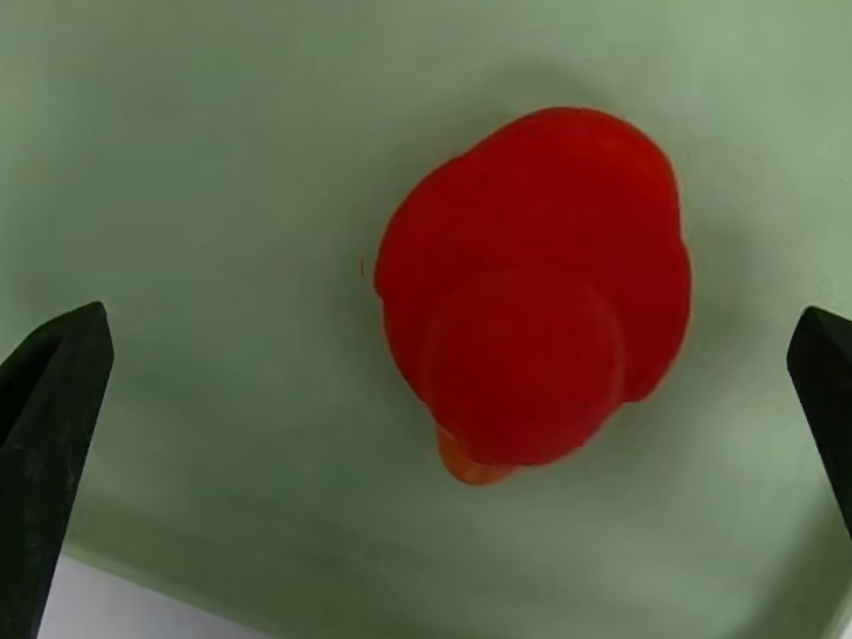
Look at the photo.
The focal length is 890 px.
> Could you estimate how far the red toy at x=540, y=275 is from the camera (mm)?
It's roughly 113 mm from the lens.
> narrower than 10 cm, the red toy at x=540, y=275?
Yes.
